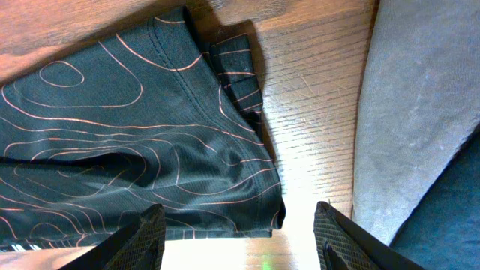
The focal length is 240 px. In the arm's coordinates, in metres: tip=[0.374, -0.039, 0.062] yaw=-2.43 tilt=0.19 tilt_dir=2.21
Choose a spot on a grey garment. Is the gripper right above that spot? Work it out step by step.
Grey garment: at (418, 109)
Going straight down, the gripper lands at: (239, 135)
Gap right in the image ≈ 0.098 m
Gap up in the image ≈ 0.019 m
Image right, in the arm's axes = (cos(yaw), sin(yaw)) = (cos(-2.43), sin(-2.43)) = (-0.757, -0.653)
Image up, in the arm's axes = (-sin(yaw), cos(yaw)) = (0.653, -0.757)
Move = gap right · image right + gap up · image up = 0.098 · (-0.757, -0.653) + 0.019 · (0.653, -0.757) = (-0.062, -0.078) m
Goal = tip + move = (0.374, -0.039) + (-0.062, -0.078) = (0.312, -0.117) m
Length of the move = √((-0.062)² + (-0.078)²) = 0.100 m
Lined up (within 0.02 m)? 0.100 ≥ 0.02, so no
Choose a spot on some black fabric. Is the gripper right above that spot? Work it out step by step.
Black fabric: at (129, 137)
Going straight down, the gripper lands at: (239, 135)
Gap right in the image ≈ -0.070 m
Gap up in the image ≈ -0.007 m
Image right, in the arm's axes = (cos(yaw), sin(yaw)) = (cos(-2.43), sin(-2.43)) = (-0.757, -0.653)
Image up, in the arm's axes = (-sin(yaw), cos(yaw)) = (0.653, -0.757)
Move = gap right · image right + gap up · image up = -0.070 · (-0.757, -0.653) + (-0.007) · (0.653, -0.757) = (0.048, 0.051) m
Goal = tip + move = (0.374, -0.039) + (0.048, 0.051) = (0.422, 0.012) m
Length of the move = √(0.048² + 0.051²) = 0.070 m
Lined up (within 0.02 m)? 0.070 ≥ 0.02, so no
